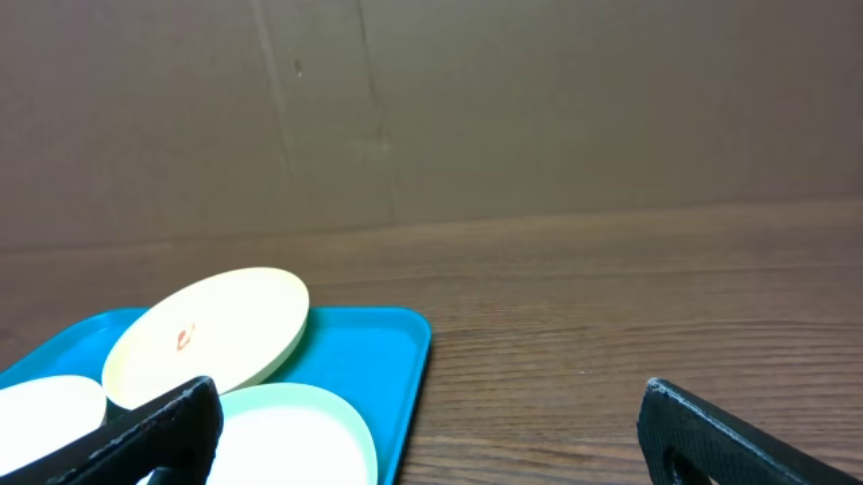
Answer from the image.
The turquoise tray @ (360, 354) sideways from the fingers: how far? [mm] Roughly is fine. Answer: Left 61 mm
If the gripper moves 120 mm in the direction it points, is it still short of the turquoise tray, or not? Answer: Yes
